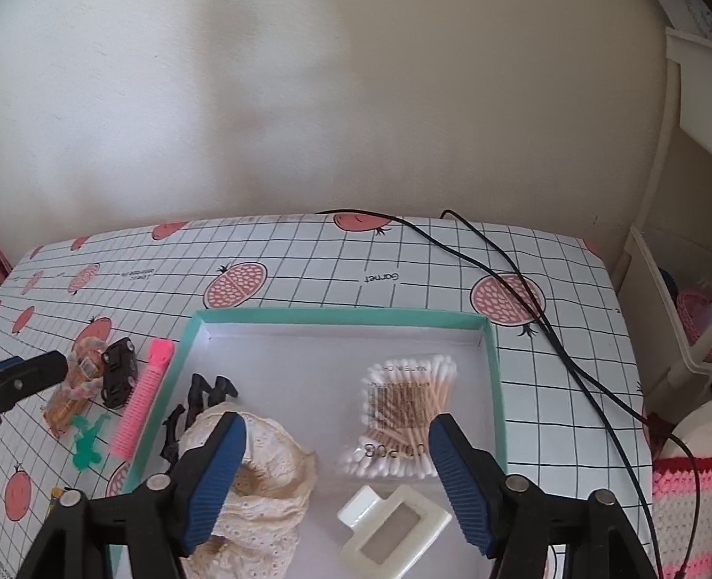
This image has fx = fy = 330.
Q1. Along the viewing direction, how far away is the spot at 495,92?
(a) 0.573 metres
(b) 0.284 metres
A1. b

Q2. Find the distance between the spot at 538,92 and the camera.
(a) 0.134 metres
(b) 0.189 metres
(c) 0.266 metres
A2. c

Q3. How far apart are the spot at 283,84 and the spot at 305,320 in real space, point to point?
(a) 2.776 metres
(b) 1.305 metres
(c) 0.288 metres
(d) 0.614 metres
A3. c

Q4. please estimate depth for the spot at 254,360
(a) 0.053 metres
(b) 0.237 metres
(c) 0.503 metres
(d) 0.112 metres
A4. b

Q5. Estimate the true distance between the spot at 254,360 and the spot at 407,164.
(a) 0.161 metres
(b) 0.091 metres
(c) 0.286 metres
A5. c

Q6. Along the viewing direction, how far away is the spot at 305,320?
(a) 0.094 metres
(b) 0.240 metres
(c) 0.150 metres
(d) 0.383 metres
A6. b

